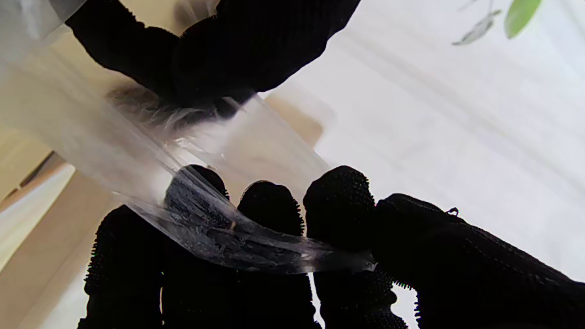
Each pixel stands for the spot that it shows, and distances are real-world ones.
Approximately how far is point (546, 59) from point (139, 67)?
38.02 inches

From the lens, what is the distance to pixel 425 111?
693 mm

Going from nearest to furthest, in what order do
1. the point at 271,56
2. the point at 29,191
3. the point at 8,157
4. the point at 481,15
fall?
the point at 271,56
the point at 8,157
the point at 29,191
the point at 481,15

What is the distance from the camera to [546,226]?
0.62m

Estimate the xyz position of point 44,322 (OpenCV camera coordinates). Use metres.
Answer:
(-0.309, 0.198, 0.454)

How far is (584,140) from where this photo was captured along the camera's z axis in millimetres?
735

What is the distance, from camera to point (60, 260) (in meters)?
0.48

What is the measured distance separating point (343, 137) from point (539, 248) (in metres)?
0.41

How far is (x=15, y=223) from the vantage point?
1.567ft

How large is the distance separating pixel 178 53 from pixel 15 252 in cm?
48.4

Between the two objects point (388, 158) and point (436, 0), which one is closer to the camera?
point (388, 158)

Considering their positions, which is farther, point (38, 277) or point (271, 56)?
point (38, 277)

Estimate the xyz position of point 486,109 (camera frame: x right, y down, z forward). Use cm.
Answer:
(40.6, -11.5, 72.2)

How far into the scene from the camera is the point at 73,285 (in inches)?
18.60

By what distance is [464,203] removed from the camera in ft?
2.01

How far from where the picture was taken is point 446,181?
628 mm

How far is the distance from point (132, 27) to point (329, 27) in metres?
0.08

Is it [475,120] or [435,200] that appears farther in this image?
[475,120]

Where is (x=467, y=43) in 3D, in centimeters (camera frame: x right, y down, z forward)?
(39.6, -27.4, 79.6)

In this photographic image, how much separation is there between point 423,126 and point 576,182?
345 mm

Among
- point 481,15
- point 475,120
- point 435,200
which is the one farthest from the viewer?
point 481,15

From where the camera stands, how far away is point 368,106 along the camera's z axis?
674mm

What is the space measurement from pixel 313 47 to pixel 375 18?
28.91 inches
